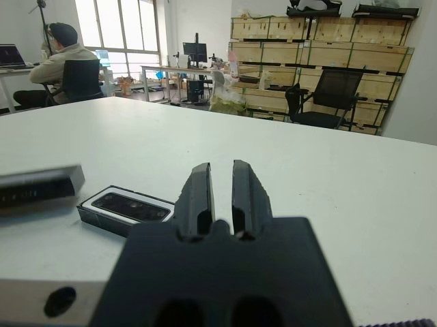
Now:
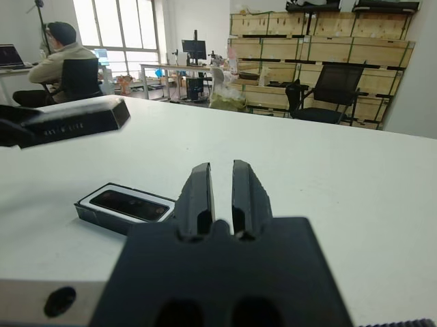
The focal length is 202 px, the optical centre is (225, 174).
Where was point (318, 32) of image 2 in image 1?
[318, 37]
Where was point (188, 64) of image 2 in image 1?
[188, 66]
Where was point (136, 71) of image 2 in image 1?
[137, 73]
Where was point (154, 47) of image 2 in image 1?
[155, 49]
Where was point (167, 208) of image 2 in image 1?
[168, 211]
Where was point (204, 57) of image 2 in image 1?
[205, 60]
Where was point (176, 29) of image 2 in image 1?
[177, 32]
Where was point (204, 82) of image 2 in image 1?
[204, 84]
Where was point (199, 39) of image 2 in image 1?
[200, 41]
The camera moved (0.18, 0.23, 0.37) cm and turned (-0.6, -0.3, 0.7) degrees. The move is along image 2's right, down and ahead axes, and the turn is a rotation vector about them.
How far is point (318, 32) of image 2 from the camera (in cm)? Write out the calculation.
In image 1: (318, 37)
Lens distortion: small
Without the rotation = (318, 37) rotated by (0.6, 0.3, -0.7) degrees = (318, 32)
Parallax in x = 318 - 318 = 0 px, too small to triangulate
Estimated depth ≈ 235.5 cm
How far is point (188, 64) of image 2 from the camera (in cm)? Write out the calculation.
In image 1: (188, 66)
Lens distortion: small
Without the rotation = (188, 66) rotated by (0.6, 0.3, -0.7) degrees = (188, 64)
Parallax in x = 188 - 188 = 0 px, too small to triangulate
Estimated depth ≈ 361.5 cm
